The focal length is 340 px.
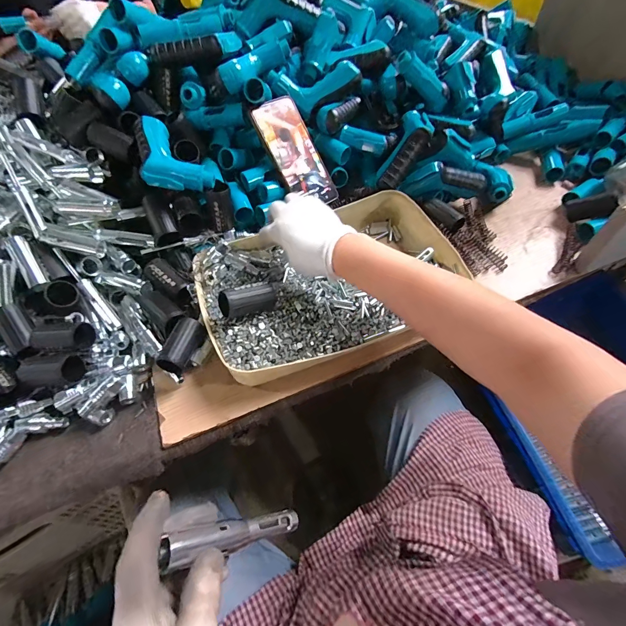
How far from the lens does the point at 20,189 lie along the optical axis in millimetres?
443

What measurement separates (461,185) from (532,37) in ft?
1.840

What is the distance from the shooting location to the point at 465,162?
1.798 feet

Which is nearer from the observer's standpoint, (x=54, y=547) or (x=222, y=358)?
(x=222, y=358)

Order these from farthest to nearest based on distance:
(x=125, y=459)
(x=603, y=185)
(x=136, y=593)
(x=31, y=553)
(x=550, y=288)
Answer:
(x=31, y=553) → (x=603, y=185) → (x=550, y=288) → (x=125, y=459) → (x=136, y=593)

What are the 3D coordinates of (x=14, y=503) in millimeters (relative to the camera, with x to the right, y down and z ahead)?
(-305, 195, 348)

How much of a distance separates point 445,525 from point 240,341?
1.116ft

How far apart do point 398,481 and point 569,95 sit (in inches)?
33.15

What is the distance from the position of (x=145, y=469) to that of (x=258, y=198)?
393 mm

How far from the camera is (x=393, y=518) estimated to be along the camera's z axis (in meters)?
0.441

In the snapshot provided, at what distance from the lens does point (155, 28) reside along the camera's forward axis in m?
0.497

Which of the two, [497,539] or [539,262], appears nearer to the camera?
[497,539]

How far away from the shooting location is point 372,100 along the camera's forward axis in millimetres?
553

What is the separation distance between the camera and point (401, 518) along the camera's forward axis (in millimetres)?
440

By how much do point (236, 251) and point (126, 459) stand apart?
0.294m

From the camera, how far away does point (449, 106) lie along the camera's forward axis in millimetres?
582

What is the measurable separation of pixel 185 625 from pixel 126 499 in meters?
0.457

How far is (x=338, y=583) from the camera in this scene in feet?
1.203

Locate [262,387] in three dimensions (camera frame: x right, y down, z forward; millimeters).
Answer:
(-61, 89, 410)

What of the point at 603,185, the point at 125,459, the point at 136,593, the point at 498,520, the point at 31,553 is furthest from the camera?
the point at 31,553

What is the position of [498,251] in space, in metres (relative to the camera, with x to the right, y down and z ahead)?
(0.278, -0.092, 0.511)

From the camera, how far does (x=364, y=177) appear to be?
0.575 meters

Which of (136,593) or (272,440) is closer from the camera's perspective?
(136,593)
